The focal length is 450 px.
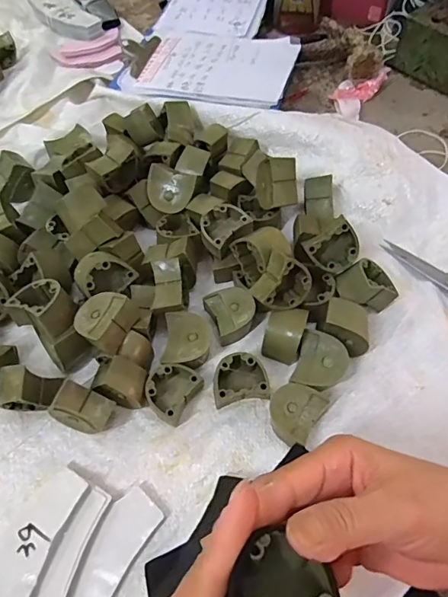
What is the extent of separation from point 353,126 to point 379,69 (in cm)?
14.5

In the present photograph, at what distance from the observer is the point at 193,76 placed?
1.882 ft

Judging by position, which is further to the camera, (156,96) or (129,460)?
(156,96)

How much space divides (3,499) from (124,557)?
11.2 cm

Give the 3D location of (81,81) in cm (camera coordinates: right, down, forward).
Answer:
(-18.7, -28.7, 59.8)

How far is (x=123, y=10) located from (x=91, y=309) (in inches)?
22.75

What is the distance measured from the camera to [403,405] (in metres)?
0.381

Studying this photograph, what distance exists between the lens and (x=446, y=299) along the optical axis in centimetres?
43.2

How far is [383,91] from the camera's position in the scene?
23.61 inches

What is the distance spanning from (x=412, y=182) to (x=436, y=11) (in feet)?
0.836

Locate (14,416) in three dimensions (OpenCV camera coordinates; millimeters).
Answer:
(-182, 102, 392)

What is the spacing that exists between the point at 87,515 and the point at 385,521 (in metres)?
0.230

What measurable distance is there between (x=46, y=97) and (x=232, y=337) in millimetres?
416

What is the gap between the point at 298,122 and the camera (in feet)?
1.678

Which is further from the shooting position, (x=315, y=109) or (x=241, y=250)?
(x=315, y=109)

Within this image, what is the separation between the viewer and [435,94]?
23.09 inches

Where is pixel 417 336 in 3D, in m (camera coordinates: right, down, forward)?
(0.176, 0.035, 0.414)

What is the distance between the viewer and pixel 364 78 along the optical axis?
0.591 m

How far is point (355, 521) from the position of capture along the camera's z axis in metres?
0.208

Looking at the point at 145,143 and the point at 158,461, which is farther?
the point at 145,143

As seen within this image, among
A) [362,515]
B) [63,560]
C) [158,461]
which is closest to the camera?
[362,515]

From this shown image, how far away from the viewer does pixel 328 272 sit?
1.374 feet

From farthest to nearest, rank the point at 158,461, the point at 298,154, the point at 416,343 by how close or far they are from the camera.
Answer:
the point at 298,154 > the point at 416,343 > the point at 158,461
